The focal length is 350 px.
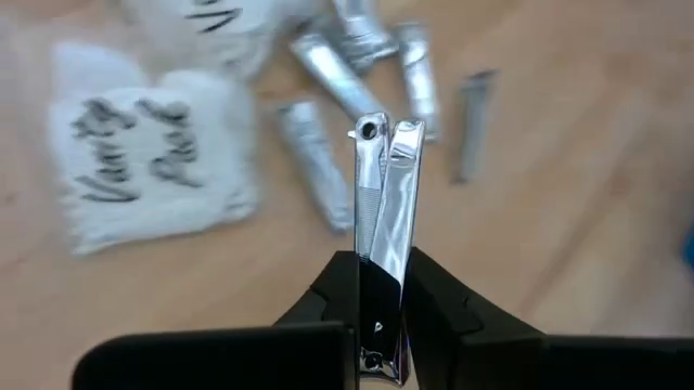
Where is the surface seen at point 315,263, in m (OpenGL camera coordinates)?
(-0.018, -0.033, -0.176)

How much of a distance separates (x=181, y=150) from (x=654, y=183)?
325 mm

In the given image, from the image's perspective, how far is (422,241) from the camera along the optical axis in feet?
0.645

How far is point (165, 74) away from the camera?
0.169 metres

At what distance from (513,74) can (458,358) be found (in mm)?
244

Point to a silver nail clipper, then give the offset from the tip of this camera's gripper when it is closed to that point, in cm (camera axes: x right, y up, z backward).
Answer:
(385, 206), offset (-0.1, 1.7, 1.9)

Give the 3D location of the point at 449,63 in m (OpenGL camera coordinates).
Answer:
(0.067, 0.091, -0.234)

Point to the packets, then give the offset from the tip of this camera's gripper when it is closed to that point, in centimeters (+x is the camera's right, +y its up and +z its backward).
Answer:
[153,174], offset (-10.1, 3.0, -5.2)

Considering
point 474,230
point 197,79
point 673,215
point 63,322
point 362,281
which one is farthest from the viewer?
point 673,215

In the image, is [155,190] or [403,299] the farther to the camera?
[155,190]

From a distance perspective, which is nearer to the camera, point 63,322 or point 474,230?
point 63,322

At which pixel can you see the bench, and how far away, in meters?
[564,218], 0.230 meters

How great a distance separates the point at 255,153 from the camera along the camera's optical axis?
178mm

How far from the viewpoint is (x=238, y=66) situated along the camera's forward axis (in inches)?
7.31

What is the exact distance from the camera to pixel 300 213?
0.179 metres

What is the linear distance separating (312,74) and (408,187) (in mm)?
131

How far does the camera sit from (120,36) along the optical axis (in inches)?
6.84

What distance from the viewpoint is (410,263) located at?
9.1 centimetres

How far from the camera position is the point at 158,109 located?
162 millimetres

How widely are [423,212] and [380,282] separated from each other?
0.397ft
